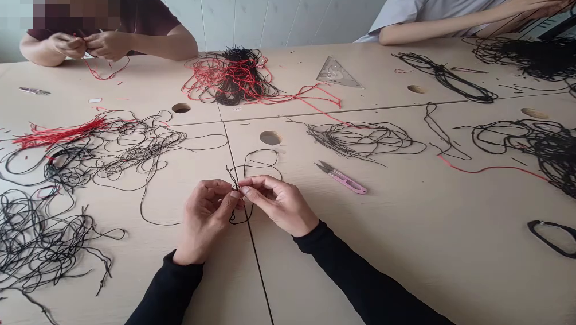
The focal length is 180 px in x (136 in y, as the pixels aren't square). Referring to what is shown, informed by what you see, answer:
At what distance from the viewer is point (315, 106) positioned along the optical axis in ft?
1.72

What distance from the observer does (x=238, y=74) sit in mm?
530

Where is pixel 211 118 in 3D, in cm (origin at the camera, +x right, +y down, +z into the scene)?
(-18.8, -14.8, 41.5)

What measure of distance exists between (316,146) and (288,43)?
5.598 ft

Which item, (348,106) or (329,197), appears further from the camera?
(348,106)

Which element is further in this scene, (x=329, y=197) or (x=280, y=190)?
(x=329, y=197)

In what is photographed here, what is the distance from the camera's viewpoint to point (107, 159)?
28.2cm

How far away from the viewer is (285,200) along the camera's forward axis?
27.9 centimetres

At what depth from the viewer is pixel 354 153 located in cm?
46.0

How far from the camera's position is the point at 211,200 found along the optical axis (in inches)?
10.87

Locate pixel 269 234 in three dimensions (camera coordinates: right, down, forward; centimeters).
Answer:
(-3.4, 15.2, 31.5)

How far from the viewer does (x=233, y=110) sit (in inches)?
17.62

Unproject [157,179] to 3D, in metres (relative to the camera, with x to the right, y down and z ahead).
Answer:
(-0.246, 0.047, 0.296)

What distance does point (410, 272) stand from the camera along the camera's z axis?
0.35 meters

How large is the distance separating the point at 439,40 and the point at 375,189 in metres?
0.98

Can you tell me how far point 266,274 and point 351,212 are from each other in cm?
18.7

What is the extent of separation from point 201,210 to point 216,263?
0.338 feet

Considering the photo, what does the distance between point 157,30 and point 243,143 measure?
2.069ft

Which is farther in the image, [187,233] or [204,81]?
[204,81]

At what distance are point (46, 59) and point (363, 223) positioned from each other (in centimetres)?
99.1

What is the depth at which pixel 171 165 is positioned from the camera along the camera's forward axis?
0.32 metres
